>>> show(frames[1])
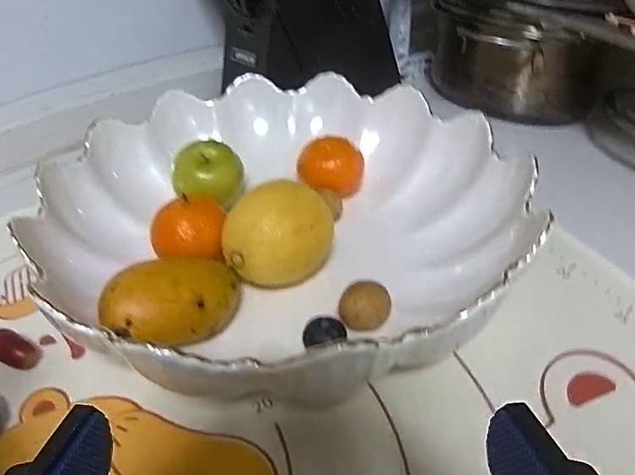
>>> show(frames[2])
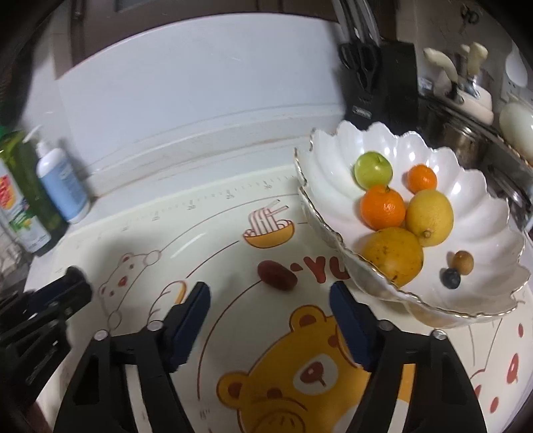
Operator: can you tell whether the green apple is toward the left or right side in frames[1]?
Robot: left
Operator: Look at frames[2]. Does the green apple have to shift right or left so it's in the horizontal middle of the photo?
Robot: left
